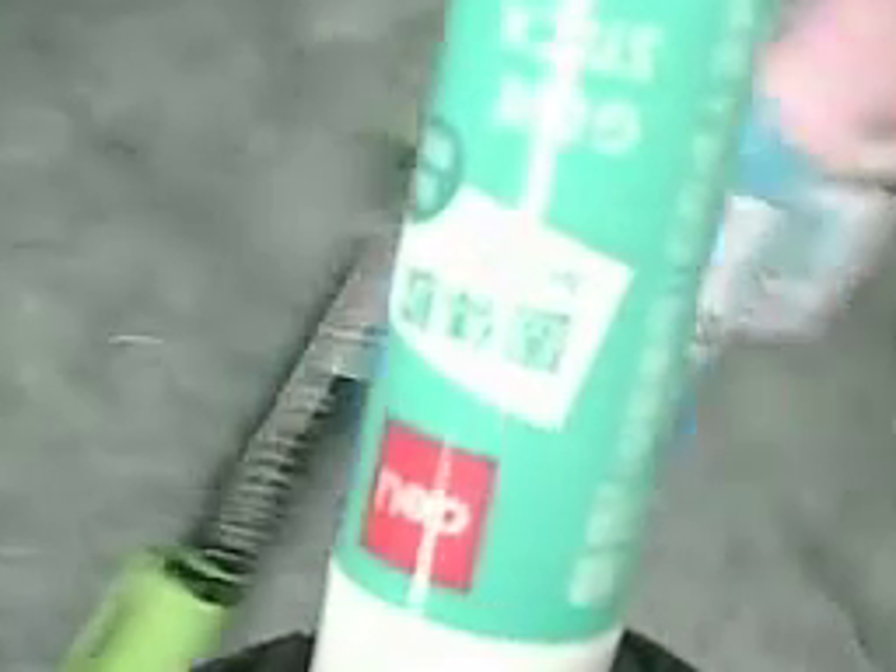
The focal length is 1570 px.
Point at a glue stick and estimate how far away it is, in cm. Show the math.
Position in the image: (572, 225)
Opposite edges: (403, 227), (701, 287)
Size in pixels = √((701 - 403)² + (287 - 227)²) = 304 px
Actual size ≈ 2.1 cm
Distance from the camera = focal length · actual size / size in pixels = 1570 · 2.1 / 304 = 10.8 cm
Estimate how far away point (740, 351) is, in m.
0.237
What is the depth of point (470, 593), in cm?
11.3
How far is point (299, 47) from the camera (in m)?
0.221
